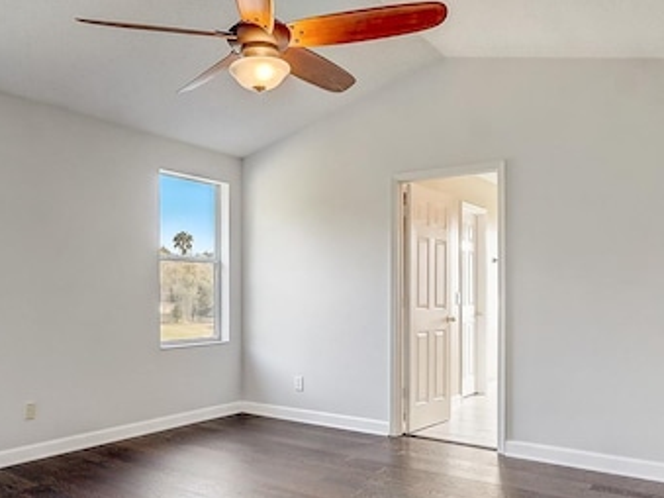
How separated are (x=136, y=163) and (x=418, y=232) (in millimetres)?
2385

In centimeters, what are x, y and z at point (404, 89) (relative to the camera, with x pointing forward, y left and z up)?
(501, -54, 125)

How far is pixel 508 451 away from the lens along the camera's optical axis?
4463mm

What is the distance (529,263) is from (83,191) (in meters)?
3.23

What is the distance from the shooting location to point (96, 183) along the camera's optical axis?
4.41 m

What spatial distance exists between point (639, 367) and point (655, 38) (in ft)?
6.43

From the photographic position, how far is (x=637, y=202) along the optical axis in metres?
4.20

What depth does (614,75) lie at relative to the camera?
4298mm

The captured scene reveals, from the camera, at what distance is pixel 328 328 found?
5280 millimetres

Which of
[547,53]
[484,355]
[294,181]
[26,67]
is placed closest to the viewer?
[26,67]

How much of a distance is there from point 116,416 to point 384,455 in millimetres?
2034

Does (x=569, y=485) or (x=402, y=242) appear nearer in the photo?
(x=569, y=485)

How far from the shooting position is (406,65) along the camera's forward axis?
4.80 meters

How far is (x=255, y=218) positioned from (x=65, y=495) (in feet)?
10.1

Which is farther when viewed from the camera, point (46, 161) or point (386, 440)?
point (386, 440)

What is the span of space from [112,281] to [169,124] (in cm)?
132

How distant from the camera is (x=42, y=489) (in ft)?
10.9

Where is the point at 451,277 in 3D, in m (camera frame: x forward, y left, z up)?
(5.92, -1.07, -0.27)

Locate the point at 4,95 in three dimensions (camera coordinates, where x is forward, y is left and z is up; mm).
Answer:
(3824, 2170, 1023)

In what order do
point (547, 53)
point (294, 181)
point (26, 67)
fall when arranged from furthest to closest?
point (294, 181), point (547, 53), point (26, 67)

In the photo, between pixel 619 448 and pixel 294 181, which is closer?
pixel 619 448

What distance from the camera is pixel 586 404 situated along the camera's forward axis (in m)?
4.28

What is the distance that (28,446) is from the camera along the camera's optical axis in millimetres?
3869
